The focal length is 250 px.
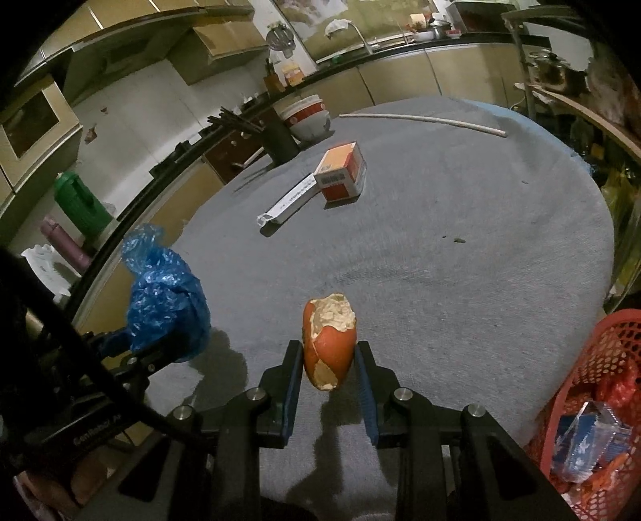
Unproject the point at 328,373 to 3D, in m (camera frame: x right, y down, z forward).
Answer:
(0.002, 0.043, 0.109)

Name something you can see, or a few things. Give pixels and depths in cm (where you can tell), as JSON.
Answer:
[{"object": "peel", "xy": [329, 345], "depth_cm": 11.1}, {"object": "perforated basket", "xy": [609, 361]}]

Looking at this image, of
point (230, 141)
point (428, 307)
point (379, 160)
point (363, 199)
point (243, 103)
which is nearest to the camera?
point (428, 307)

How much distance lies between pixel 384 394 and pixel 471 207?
0.671 ft

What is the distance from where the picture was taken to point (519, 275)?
14.0cm

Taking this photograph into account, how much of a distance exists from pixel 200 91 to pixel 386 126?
1.64m

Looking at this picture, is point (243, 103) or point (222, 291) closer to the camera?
point (222, 291)

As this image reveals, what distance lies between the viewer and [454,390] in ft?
0.40

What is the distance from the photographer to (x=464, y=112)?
1.104ft

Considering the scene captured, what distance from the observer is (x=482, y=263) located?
0.16 m

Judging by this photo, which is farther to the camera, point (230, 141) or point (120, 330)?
point (230, 141)

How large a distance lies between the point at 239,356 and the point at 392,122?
52.1 centimetres

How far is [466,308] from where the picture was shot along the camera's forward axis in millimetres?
149

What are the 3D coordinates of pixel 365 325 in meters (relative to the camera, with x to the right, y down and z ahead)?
(0.031, 0.032, 0.181)

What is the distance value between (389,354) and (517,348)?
8.8 centimetres

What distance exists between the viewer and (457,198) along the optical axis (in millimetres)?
216

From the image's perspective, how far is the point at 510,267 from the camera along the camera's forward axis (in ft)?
0.48

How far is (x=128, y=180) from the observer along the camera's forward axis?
910 millimetres
